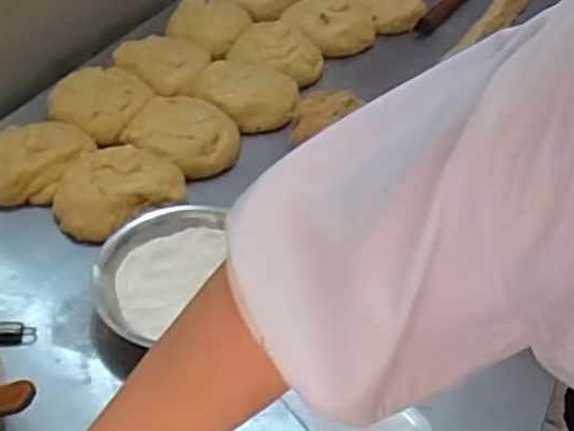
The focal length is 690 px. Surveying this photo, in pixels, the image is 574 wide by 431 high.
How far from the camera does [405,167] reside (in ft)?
1.011

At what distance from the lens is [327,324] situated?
33.2cm

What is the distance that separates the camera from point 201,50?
40.38 inches

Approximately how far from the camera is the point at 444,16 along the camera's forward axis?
3.794 ft

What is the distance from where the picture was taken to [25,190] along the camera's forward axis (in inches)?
32.80

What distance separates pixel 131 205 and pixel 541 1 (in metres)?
0.846

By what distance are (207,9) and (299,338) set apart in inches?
33.60

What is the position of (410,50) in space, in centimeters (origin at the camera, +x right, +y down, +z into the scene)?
(20.1, -26.7, 112.7)

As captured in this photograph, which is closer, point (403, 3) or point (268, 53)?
point (268, 53)

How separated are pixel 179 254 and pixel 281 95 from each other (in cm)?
30.8

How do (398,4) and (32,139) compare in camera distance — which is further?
(398,4)

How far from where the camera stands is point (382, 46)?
3.650 ft

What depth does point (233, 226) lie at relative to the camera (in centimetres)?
37.0

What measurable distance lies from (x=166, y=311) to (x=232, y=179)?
24.9 cm

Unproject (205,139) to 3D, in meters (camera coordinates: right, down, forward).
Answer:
(-0.105, -0.097, 0.883)

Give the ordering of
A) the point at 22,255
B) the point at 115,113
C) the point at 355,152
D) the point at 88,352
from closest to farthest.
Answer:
the point at 355,152 < the point at 88,352 < the point at 22,255 < the point at 115,113

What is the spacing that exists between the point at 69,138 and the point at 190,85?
0.193 metres

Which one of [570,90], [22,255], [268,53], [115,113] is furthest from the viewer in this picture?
[268,53]

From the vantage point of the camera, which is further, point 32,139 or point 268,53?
point 268,53

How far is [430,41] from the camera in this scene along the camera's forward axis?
1147 millimetres

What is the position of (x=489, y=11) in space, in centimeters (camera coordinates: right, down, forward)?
(34.3, -34.6, 117.8)

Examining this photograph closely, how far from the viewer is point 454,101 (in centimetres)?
31.1

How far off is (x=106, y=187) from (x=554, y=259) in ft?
2.023
